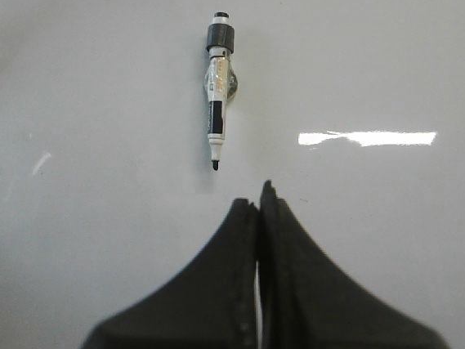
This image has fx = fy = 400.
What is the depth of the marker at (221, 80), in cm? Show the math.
True size ≈ 11.8 cm
Edges: (221, 12), (221, 147)
Size in pixels = 147 - 12 = 135 px
Depth = focal length · true size / size in pixels = 400 · 11.8 / 135 = 35.0 cm
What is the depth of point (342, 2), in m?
0.38
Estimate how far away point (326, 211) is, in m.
0.36
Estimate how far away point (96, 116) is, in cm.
37.1
